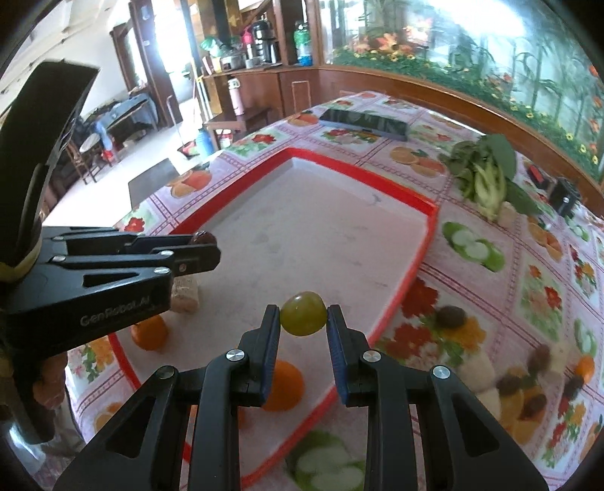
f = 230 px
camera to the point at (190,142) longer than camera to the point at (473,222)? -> Yes.
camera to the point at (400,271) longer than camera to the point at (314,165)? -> No.
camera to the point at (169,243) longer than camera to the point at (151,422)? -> Yes.
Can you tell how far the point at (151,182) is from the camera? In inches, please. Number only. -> 33.2
